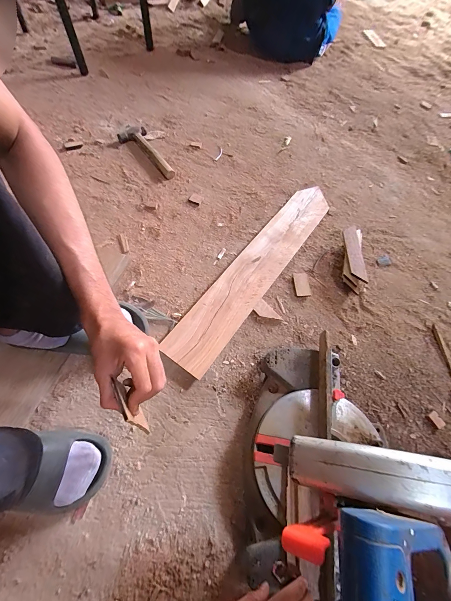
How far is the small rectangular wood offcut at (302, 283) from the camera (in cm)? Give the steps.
Edge pixels: (299, 273), (304, 297)
Real span ≈ 6.0 cm
Span in pixels = √((304 − 299)² + (297 − 273)²) = 25 px
Focal length ≈ 270 px
Depth = focal length × real span ÷ span in pixels = 270 × 6.0 ÷ 25 = 64.8 cm
